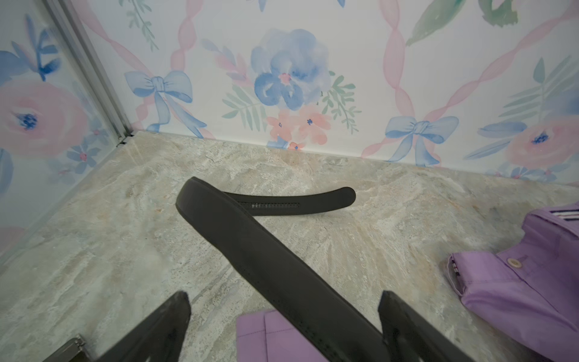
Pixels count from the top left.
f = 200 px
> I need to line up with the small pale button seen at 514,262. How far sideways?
Best guess: 323 mm to the right.
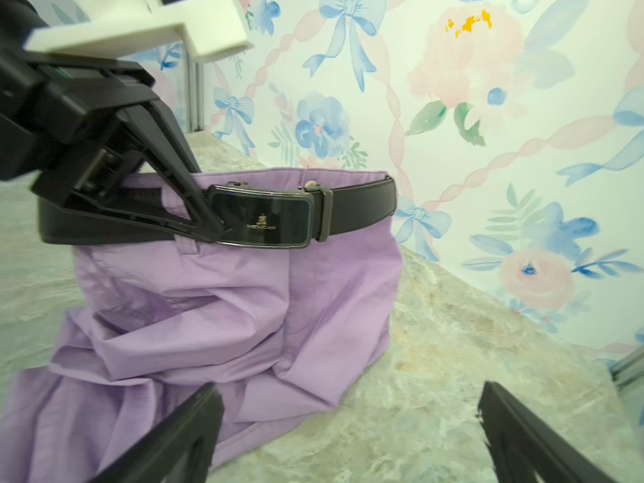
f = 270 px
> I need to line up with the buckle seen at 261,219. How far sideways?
Best guess: 67 mm to the left.
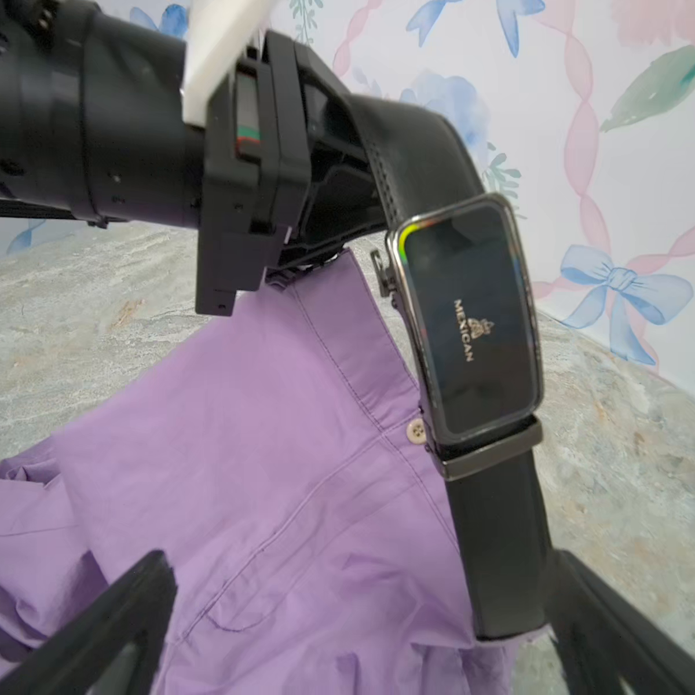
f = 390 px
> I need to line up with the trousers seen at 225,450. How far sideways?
Best guess: 86 mm to the left.
